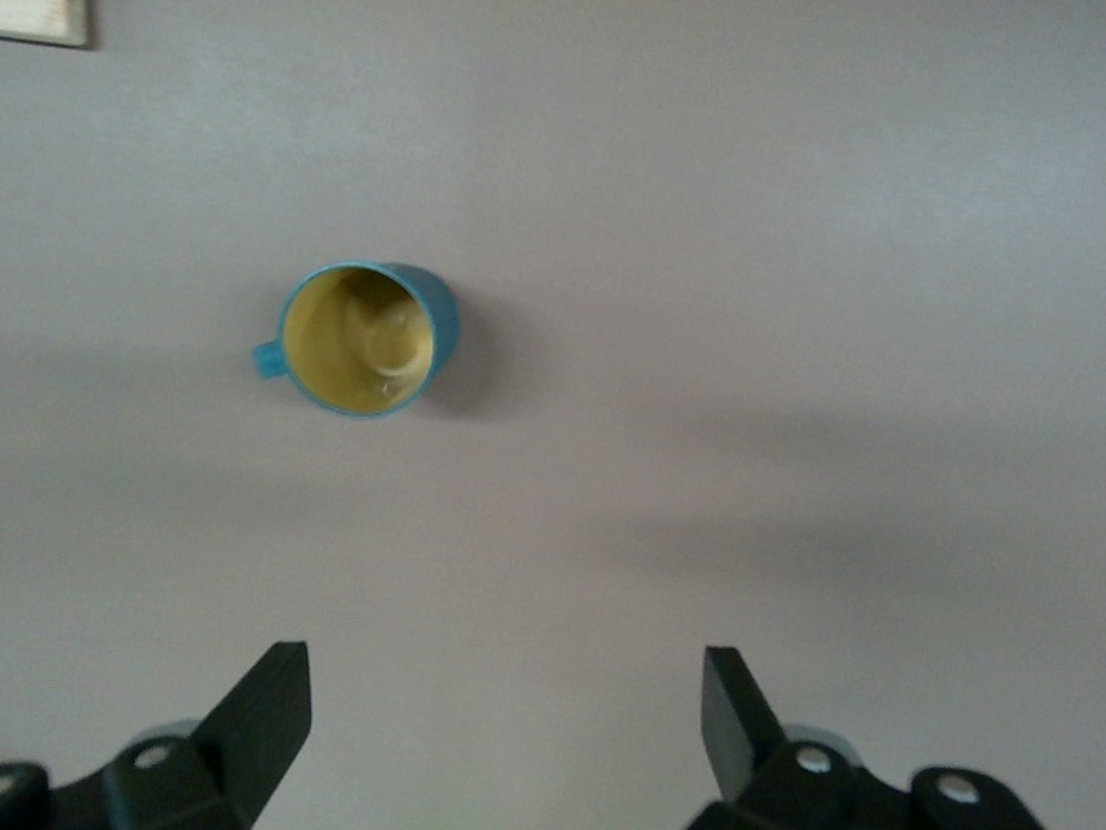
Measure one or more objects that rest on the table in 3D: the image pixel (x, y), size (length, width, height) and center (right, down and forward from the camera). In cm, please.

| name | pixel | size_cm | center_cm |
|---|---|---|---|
| blue mug | [365, 339] | [9.2, 8.7, 9.1] | [-10.5, -5.1, 39.9] |

